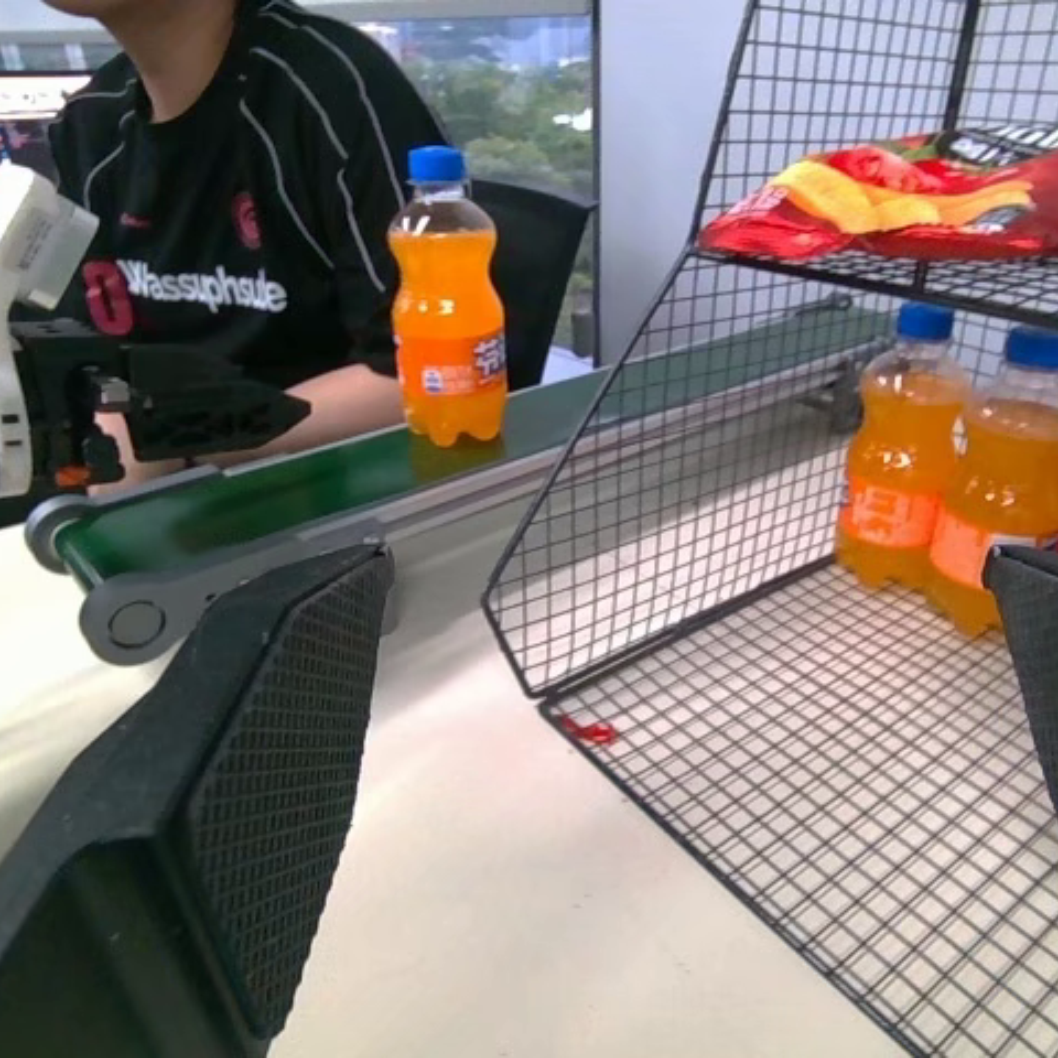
> I'm curious how wide the bottle seen at 450,340 is. Answer in cm. Leave out the unit.
5.6
> How far away does the bottle seen at 450,340 sit from the point where this was shot, in cm? Leave out the unit.
47.7
> How long is the bottle seen at 450,340 physically, in cm? Leave out the unit.
15.8
